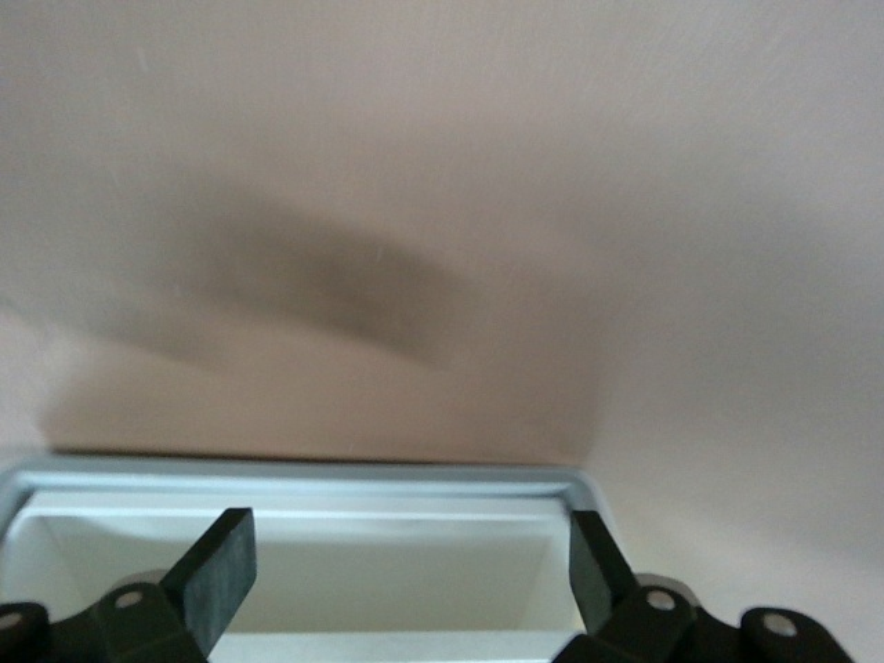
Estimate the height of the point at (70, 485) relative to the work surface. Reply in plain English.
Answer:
It's 0.8 in up.
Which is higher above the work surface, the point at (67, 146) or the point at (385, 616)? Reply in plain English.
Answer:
It's the point at (385, 616).
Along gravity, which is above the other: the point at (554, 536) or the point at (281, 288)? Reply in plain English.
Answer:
It's the point at (554, 536).
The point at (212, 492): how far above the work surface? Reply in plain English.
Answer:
Its height is 0.8 in.
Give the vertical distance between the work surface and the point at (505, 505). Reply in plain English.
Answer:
It's 0.8 in up.
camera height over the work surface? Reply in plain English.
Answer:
The camera is at 7.3 in.
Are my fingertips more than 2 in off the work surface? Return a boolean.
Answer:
True.
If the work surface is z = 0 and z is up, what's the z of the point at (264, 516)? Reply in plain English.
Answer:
It's 1.2 in up.
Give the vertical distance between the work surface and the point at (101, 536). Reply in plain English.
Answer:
Its height is 1.2 in.
